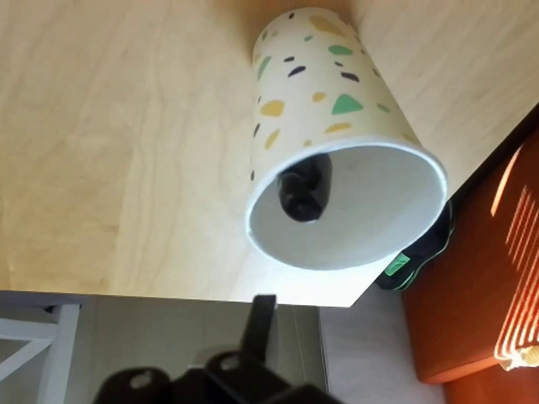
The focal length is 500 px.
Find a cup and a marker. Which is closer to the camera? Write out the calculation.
Cup: at (324, 102), depth ~ 19.5 cm
Marker: at (301, 194), depth ~ 17.1 cm
Comparison: 17.1 < 19.5
Answer: marker
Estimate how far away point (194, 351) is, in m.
1.106
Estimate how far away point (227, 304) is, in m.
1.191
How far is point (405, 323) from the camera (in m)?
1.328
